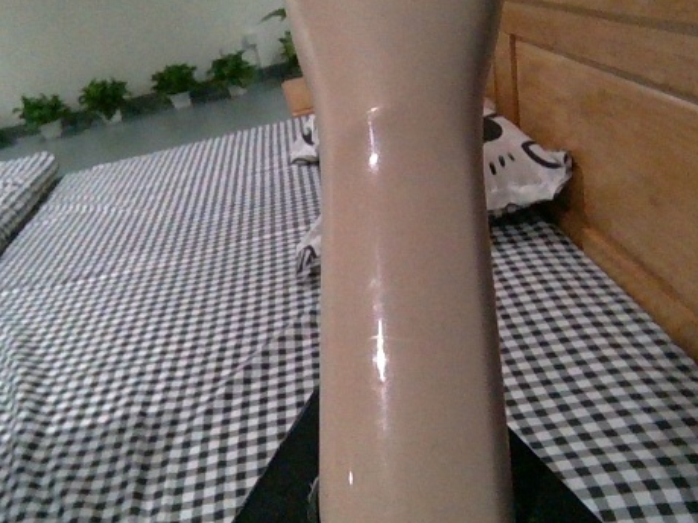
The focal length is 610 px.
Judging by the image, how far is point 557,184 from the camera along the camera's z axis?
0.789m

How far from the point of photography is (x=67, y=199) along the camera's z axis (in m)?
1.349

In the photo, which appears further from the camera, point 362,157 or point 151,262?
point 151,262

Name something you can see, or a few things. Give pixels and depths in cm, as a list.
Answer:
- pale pink handle (409,277): 7.7 cm

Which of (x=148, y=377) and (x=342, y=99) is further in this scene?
(x=148, y=377)

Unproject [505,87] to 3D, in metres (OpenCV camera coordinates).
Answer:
(0.243, -0.271, 0.944)

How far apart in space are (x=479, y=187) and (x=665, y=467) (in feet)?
1.651

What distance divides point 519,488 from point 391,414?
1.04 inches

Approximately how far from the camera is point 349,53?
9.0 centimetres

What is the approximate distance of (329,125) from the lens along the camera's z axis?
0.298 ft

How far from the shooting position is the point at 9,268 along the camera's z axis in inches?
43.57

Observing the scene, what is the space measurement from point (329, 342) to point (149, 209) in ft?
3.912

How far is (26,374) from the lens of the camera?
0.811 metres

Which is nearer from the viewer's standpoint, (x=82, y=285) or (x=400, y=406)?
(x=400, y=406)

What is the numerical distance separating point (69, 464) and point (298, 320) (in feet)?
1.012

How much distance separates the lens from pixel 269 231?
1.003 metres

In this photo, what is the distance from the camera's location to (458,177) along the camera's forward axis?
83 millimetres

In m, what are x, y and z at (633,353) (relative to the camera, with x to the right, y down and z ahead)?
(0.285, 0.093, 0.609)
